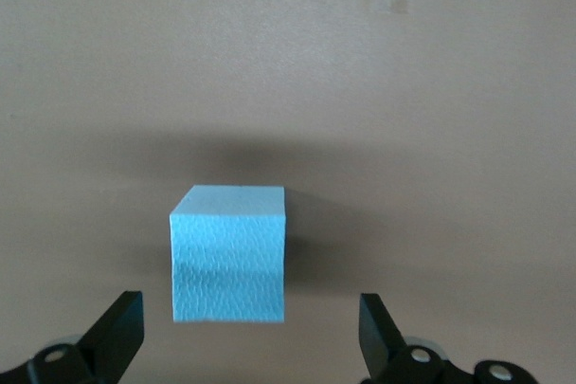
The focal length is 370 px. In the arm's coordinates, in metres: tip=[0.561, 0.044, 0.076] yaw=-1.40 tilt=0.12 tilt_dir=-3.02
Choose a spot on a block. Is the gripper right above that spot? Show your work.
Block: pixel (229, 252)
Spot straight below the gripper: (253, 296)
Gap right in the image ~ -0.010 m
Gap up in the image ~ 0.021 m
Image right, in the arm's axes = (cos(yaw), sin(yaw)) = (cos(-1.40), sin(-1.40)) = (0.170, -0.985)
Image up, in the arm's axes = (-sin(yaw), cos(yaw)) = (0.985, 0.170)
Move = gap right * image right + gap up * image up = -0.010 * (0.170, -0.985) + 0.021 * (0.985, 0.170) = (0.019, 0.013) m
Goal = tip + move = (0.561, 0.044) + (0.019, 0.013) = (0.580, 0.057) m
Length of the move = sqrt(0.019**2 + 0.013**2) = 0.023 m
Lined up (within 0.02 m)? 0.023 >= 0.02, so no
